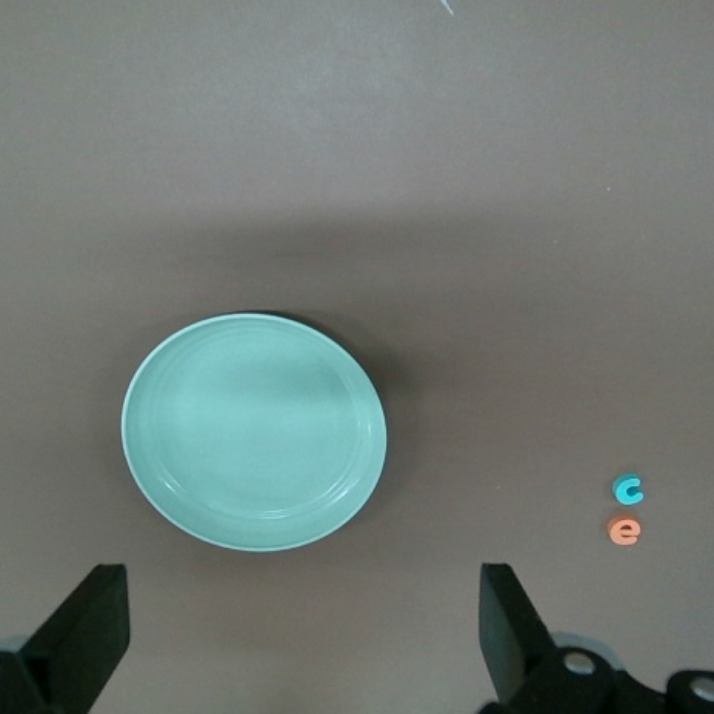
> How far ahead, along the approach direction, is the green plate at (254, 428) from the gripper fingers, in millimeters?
302 mm.
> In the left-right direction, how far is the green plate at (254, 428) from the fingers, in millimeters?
Left 60 mm.
